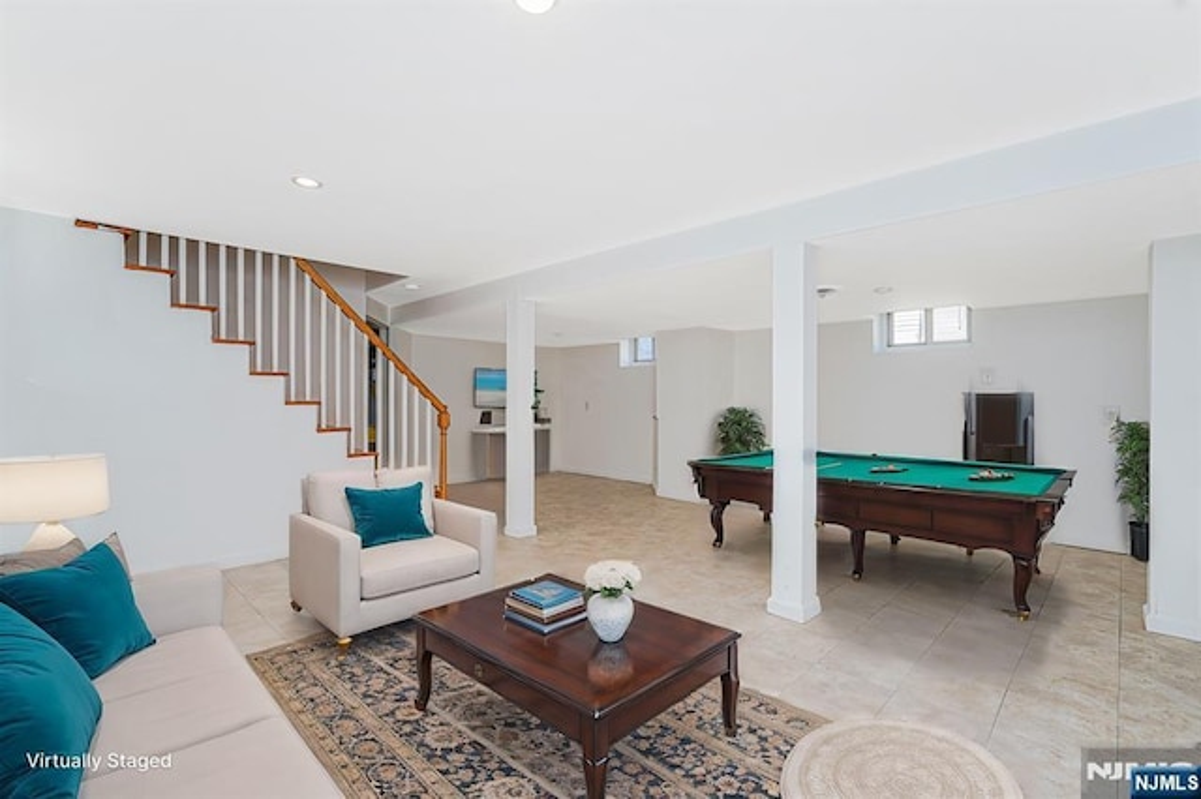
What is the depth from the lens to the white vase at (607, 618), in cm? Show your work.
Opposite edges: (610, 596), (610, 643)
Real span across the line of sight ≈ 17.6 cm
Span in the image = 643 − 596 = 47 px
Focal length ≈ 590 px
Depth = focal length × real span ÷ span in the image = 590 × 17.6 ÷ 47 = 220.9 cm
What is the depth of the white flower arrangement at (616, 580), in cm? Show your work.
Opposite edges: (583, 577), (642, 577)
Real span across the line of sight ≈ 22.0 cm
Span in the image = 642 − 583 = 59 px
Depth = focal length × real span ÷ span in the image = 590 × 22.0 ÷ 59 = 220.0 cm
